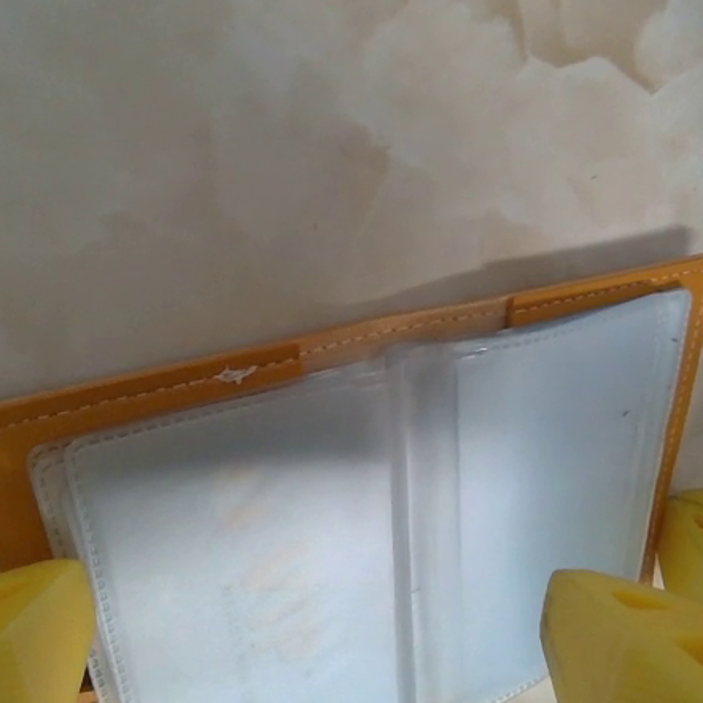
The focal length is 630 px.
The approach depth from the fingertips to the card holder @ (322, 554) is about 2.0 centimetres.
